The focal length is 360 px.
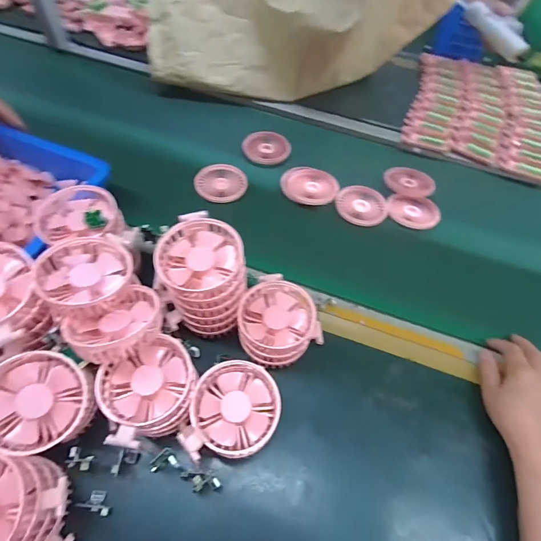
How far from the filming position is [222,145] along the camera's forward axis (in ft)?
2.302

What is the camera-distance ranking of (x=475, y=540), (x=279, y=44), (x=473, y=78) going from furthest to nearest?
(x=473, y=78), (x=279, y=44), (x=475, y=540)

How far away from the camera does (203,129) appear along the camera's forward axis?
712mm

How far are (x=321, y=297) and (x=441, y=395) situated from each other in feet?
0.651

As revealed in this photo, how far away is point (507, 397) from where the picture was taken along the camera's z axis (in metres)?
0.422

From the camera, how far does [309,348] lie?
0.468 meters

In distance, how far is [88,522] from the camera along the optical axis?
0.377 metres

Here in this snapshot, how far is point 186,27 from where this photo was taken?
0.772 metres

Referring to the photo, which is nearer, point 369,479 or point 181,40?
point 369,479

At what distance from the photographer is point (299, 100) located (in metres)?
0.819

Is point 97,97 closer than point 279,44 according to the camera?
Yes

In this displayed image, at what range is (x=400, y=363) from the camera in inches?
18.81

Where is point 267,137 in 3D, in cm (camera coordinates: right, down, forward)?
(-0.5, -26.3, 71.0)

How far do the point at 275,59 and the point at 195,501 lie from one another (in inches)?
32.25

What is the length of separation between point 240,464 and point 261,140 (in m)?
0.563

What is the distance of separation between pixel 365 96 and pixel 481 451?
2.457 feet

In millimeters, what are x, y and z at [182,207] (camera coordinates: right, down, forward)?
(-153, -110, 628)

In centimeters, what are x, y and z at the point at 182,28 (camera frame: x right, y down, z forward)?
(-18.8, -52.1, 77.1)

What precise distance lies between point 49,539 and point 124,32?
1056 mm

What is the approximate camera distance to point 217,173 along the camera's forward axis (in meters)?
0.645

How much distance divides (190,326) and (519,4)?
1192mm

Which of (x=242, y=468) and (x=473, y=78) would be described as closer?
(x=242, y=468)

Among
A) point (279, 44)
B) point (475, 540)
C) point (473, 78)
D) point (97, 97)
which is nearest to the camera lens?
point (475, 540)
